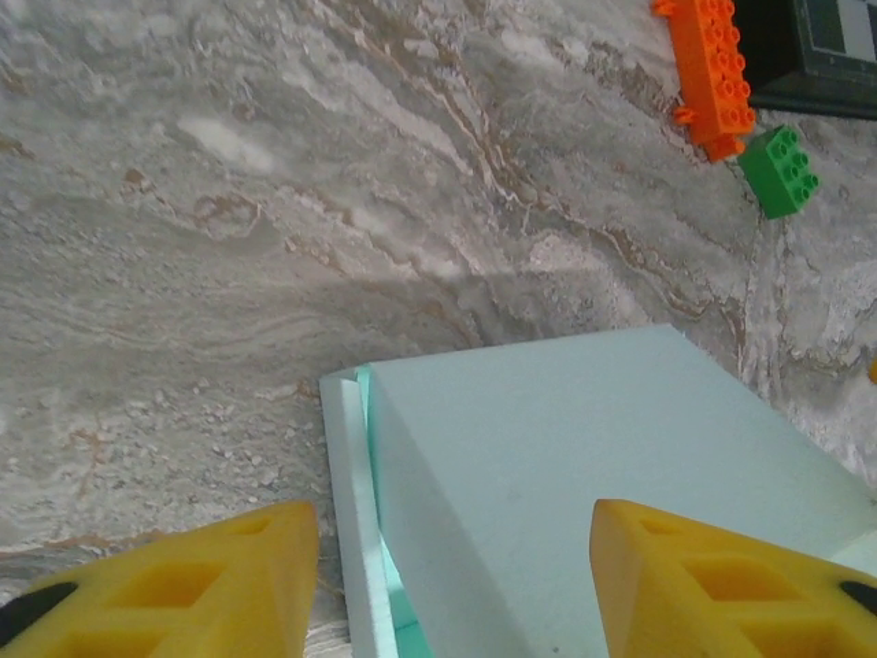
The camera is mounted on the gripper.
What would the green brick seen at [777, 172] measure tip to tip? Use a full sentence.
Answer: The actual length of the green brick seen at [777, 172] is close to 2.2 inches.
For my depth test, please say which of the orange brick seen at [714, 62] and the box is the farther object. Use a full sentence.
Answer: Between the orange brick seen at [714, 62] and the box, the greater distance from the camera belongs to the orange brick.
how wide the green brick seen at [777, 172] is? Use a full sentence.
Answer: For the green brick seen at [777, 172], the width is 1.5 inches.
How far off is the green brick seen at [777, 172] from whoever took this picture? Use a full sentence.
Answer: The green brick seen at [777, 172] is at a depth of 12.9 inches.
